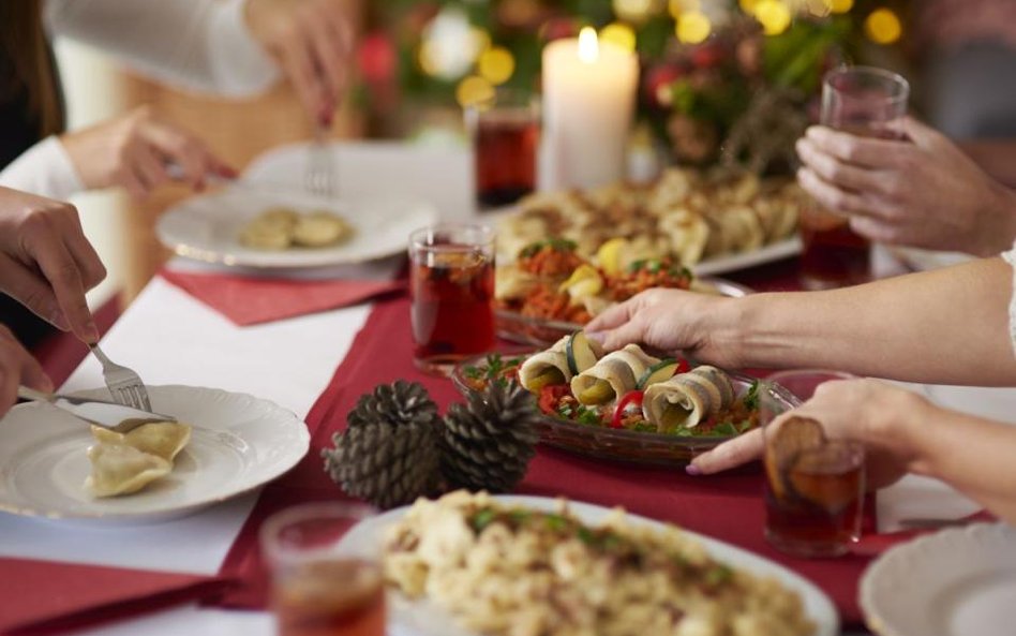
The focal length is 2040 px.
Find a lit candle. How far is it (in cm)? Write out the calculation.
Position in the image: (587, 111)
Edge pixels: (583, 186), (589, 27)
Apparent size = sqrt((589 - 583)^2 + (186 - 27)^2) = 159 px
Actual size ≈ 18.1 cm
Depth = focal length * actual size / apparent size = 2040 * 18.1 / 159 = 232.2 cm
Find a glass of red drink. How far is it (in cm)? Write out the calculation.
Position in the image: (862, 118)
Edge pixels: (825, 287), (870, 69)
Apparent size = sqrt((870 - 825)^2 + (287 - 69)^2) = 223 px
Actual size ≈ 21.4 cm
Depth = focal length * actual size / apparent size = 2040 * 21.4 / 223 = 195.8 cm
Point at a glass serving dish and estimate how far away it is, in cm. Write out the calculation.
Position in the image: (631, 439)
Edge pixels: (454, 384), (795, 407)
Apparent size = sqrt((795 - 454)^2 + (407 - 384)^2) = 342 px
Actual size ≈ 26.6 cm
Depth = focal length * actual size / apparent size = 2040 * 26.6 / 342 = 158.7 cm
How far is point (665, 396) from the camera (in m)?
1.611
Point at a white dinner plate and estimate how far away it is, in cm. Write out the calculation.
Position in the image: (245, 202)
Edge pixels: (155, 227), (436, 219)
Apparent size = sqrt((436 - 155)^2 + (227 - 219)^2) = 281 px
Actual size ≈ 29.8 cm
Depth = focal length * actual size / apparent size = 2040 * 29.8 / 281 = 216.3 cm
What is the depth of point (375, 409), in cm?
156.1
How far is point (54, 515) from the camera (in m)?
1.483
